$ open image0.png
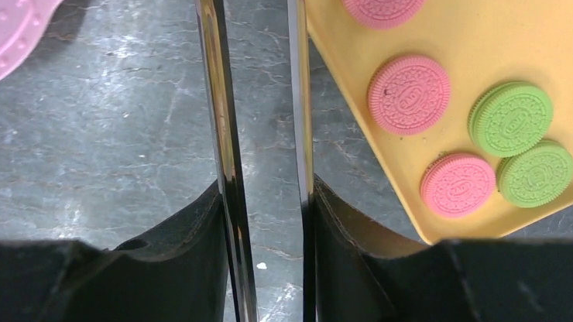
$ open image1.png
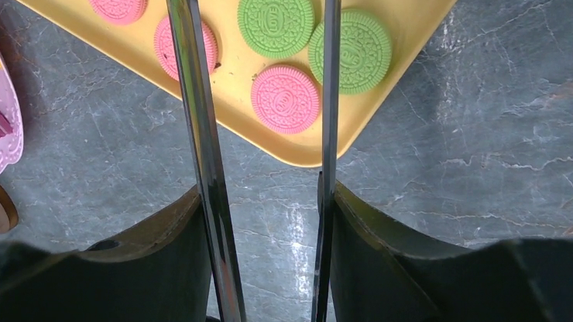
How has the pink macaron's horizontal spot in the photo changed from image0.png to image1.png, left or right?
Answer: Left
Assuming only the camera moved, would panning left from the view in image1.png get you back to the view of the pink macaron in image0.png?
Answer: Yes
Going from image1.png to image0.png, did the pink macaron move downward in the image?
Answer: Yes
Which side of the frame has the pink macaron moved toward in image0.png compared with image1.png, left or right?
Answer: Right
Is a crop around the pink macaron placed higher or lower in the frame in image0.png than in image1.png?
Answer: Lower
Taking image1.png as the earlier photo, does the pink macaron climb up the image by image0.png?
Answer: No
